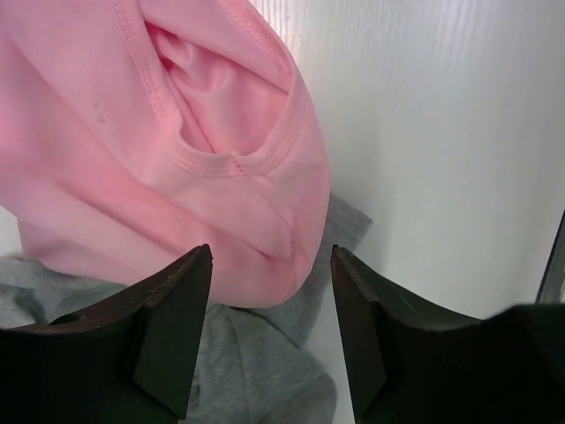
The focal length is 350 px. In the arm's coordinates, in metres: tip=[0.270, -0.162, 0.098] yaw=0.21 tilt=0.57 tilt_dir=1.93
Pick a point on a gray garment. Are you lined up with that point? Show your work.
Gray garment: pixel (256, 375)
Where the gripper would land: (283, 211)
Gap right in the picture ≈ -0.026 m
Gap up in the picture ≈ -0.146 m
Picture right, in the arm's axes = (cos(yaw), sin(yaw)) = (cos(0.21), sin(0.21)) = (0.978, 0.208)
Picture up, in the arm's axes = (-sin(yaw), cos(yaw)) = (-0.208, 0.978)
Move = gap right × picture right + gap up × picture up = -0.026 × (0.978, 0.208) + (-0.146) × (-0.208, 0.978) = (0.005, -0.148) m
Target = tip + move = (0.270, -0.162) + (0.005, -0.148) = (0.275, -0.310) m
Length of the move = √(0.005² + (-0.148)²) = 0.148 m
Lined up (within 0.02 m)? 0.148 ≥ 0.02, so no
